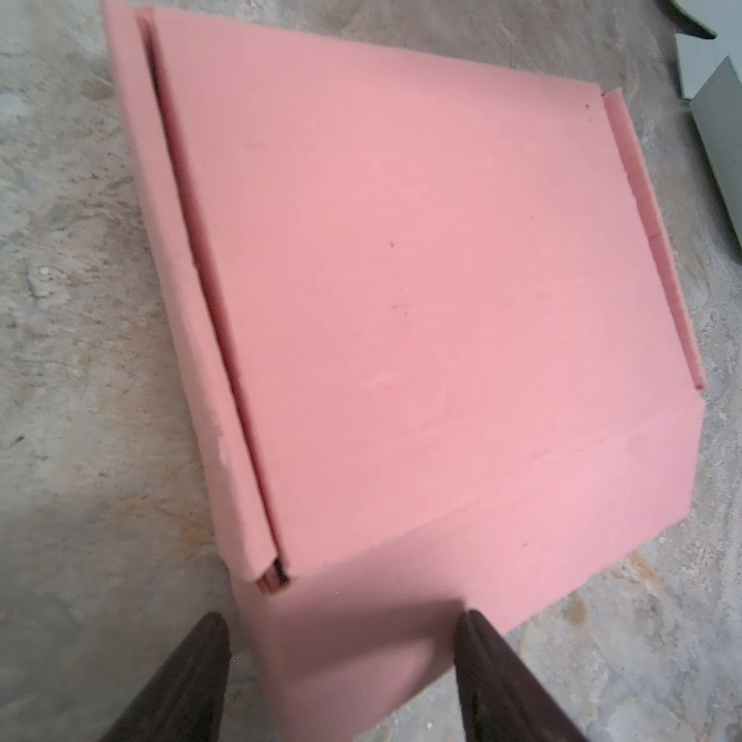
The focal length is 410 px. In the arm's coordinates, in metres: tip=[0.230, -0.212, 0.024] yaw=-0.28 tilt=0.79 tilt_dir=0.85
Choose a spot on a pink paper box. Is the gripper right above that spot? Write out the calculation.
Pink paper box: at (441, 366)
Spot straight below the gripper: (337, 634)
Error right in the picture ≈ 0.016 m
Error up in the picture ≈ 0.054 m
Picture right, in the arm's axes = (cos(yaw), sin(yaw)) = (cos(-0.28), sin(-0.28)) = (0.961, -0.276)
Picture up, in the arm's axes = (-sin(yaw), cos(yaw)) = (0.276, 0.961)
Move = error right × picture right + error up × picture up = 0.016 × (0.961, -0.276) + 0.054 × (0.276, 0.961) = (0.030, 0.047) m
Goal = tip + move = (0.230, -0.212) + (0.030, 0.047) = (0.260, -0.165) m
Length of the move = √(0.030² + 0.047²) = 0.056 m
Lined up (within 0.02 m)? 0.056 ≥ 0.02, so no
